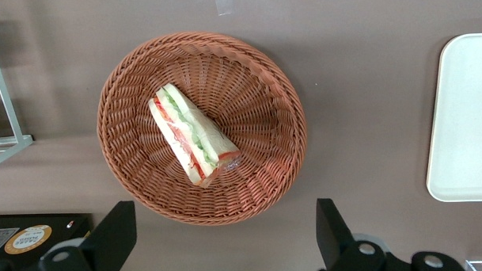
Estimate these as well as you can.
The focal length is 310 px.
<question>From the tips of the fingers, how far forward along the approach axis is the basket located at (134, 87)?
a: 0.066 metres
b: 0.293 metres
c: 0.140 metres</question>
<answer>b</answer>
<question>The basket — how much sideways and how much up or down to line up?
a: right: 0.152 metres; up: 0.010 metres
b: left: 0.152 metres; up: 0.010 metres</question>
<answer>b</answer>
